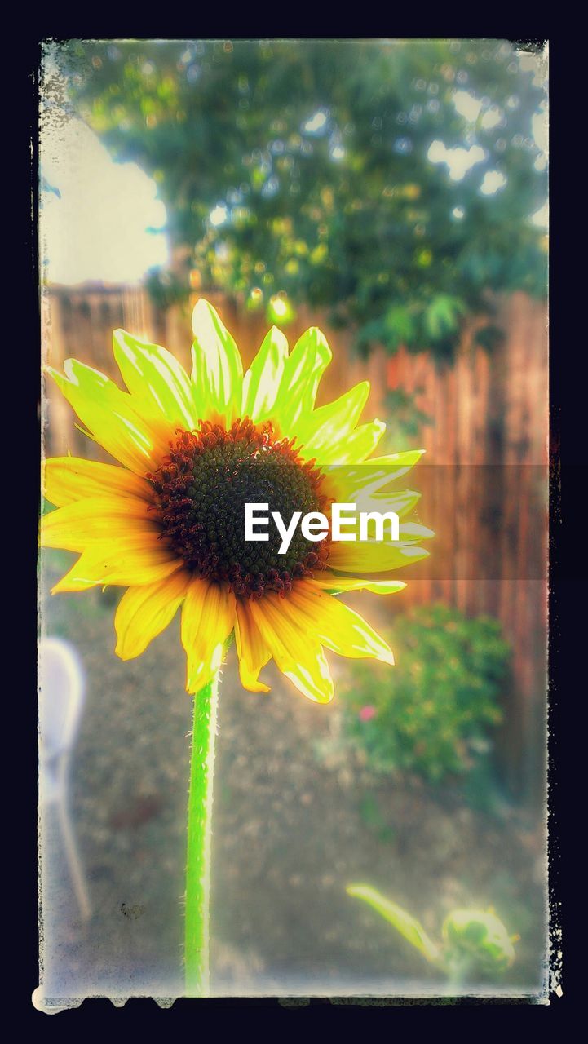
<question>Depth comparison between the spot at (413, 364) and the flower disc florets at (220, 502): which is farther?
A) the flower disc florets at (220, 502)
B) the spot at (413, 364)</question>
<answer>B</answer>
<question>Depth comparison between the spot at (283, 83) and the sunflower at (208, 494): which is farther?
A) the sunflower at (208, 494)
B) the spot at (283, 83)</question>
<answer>B</answer>
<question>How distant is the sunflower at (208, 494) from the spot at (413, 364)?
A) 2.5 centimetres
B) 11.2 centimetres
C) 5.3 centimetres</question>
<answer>B</answer>
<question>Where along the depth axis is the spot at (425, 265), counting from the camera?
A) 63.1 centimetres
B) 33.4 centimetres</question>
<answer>B</answer>
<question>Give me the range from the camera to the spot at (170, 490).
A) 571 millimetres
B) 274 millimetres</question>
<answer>B</answer>
